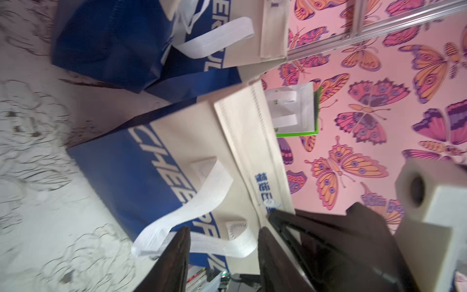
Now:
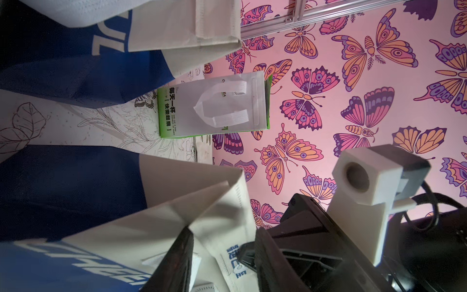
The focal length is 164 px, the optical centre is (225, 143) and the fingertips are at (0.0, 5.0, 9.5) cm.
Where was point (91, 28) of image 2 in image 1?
[204, 58]
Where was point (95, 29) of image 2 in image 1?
[206, 58]
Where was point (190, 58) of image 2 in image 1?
[254, 69]
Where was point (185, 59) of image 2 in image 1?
[251, 71]
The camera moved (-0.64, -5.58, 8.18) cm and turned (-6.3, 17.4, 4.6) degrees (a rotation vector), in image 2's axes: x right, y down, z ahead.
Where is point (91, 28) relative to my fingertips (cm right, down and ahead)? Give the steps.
In image 1: (204, 58)
Lens distortion: small
Without the rotation = (204, 58) rotated by (6.3, -17.4, -4.6) degrees = (137, 28)
Disparity in x = 137 - 91 = 46 px
Pixels from centre = 137 - 225 = -88 px
Depth = (focal length * move right - pixels from centre * move ahead) / disparity = (164 * (-0.64) - (-88) * 8.18) / 46 = (-104.96 - (-719.84)) / 46 = 614.88 / 46 = 13.4 cm
Right of the camera: about -11.0 cm
Down from the camera: about -8.8 cm
Offset = (right, down, depth) - fingertips = (-11.0, -8.8, 13.4) - (0.0, 5.0, 9.5) = (-11.0, -13.8, 3.9) cm
Is that point where the fingertips would close? no
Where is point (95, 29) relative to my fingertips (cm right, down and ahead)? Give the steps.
In image 1: (206, 58)
Lens distortion: small
Without the rotation = (206, 58) rotated by (6.3, -17.4, -4.6) degrees = (139, 28)
Disparity in x = 139 - 95 = 44 px
Pixels from centre = 139 - 225 = -86 px
Depth = (focal length * move right - pixels from centre * move ahead) / disparity = (164 * (-0.64) - (-86) * 8.18) / 44 = (-104.96 - (-703.48)) / 44 = 598.52 / 44 = 13.6 cm
Right of the camera: about -10.8 cm
Down from the camera: about -8.9 cm
Offset = (right, down, depth) - fingertips = (-10.8, -8.9, 13.6) - (0.0, 5.0, 9.5) = (-10.8, -13.9, 4.1) cm
Is that point where the fingertips would close? no
